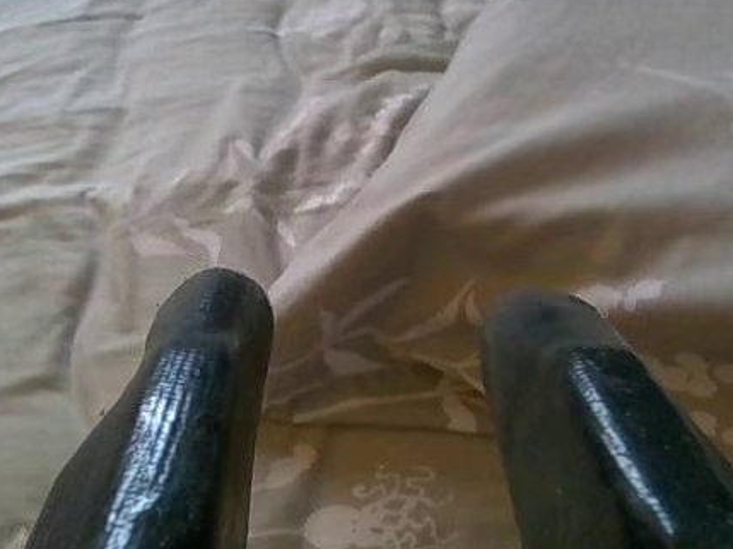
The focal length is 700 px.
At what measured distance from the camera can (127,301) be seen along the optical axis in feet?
1.357

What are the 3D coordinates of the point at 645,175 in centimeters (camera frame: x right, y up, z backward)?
(11.6, 4.1, -29.2)

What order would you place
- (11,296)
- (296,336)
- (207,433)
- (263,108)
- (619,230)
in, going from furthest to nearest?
(263,108) → (11,296) → (296,336) → (619,230) → (207,433)

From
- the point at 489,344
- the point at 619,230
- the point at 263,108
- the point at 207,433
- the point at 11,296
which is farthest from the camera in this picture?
the point at 263,108

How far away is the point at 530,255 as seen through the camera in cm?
29.7

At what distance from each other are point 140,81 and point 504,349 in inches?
20.40

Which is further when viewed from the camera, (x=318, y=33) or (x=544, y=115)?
(x=318, y=33)

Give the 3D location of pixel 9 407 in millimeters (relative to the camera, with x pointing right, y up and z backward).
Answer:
(-203, -76, -378)

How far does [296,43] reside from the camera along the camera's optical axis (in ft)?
1.825

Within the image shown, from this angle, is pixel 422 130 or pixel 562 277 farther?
pixel 422 130

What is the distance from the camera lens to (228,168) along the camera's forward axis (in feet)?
1.540

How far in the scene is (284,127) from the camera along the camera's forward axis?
19.28 inches

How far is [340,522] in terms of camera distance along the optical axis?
1.076ft

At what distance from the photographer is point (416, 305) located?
0.328 metres

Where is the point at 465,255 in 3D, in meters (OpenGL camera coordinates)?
(0.044, 0.008, -0.307)

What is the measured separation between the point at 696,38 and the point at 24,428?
1.326 ft

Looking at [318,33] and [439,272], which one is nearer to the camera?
[439,272]

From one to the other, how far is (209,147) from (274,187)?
0.067 metres

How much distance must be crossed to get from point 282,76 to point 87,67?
172mm

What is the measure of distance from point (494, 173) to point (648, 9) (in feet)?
0.473

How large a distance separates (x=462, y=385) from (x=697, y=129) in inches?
6.22

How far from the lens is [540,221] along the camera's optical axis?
294mm

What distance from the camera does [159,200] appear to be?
0.460 m
